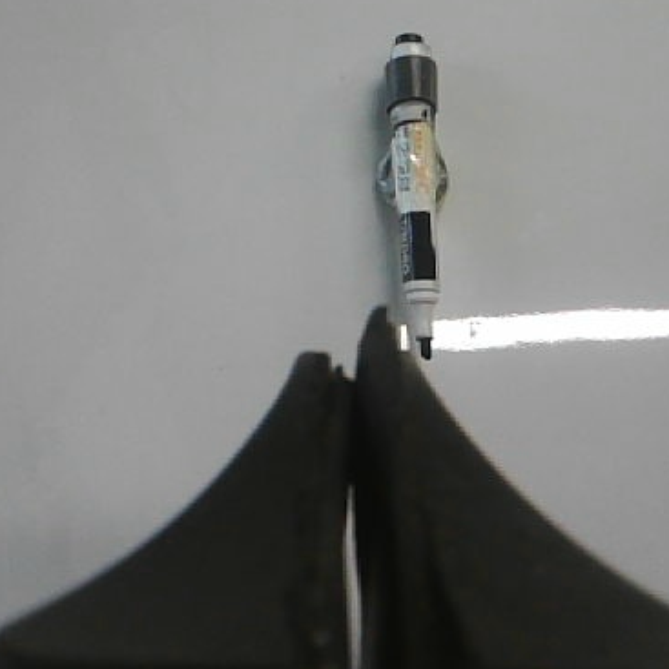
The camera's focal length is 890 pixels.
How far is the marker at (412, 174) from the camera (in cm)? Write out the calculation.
Physical span ≈ 12.6 cm
Edge pixels: (412, 33), (412, 343)
Span in pixels = 343 − 33 = 310 px
Depth = focal length × physical span ÷ span in pixels = 890 × 12.6 ÷ 310 = 36.2 cm
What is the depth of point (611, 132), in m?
0.384
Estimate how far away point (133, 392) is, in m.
0.364
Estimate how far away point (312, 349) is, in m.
0.369
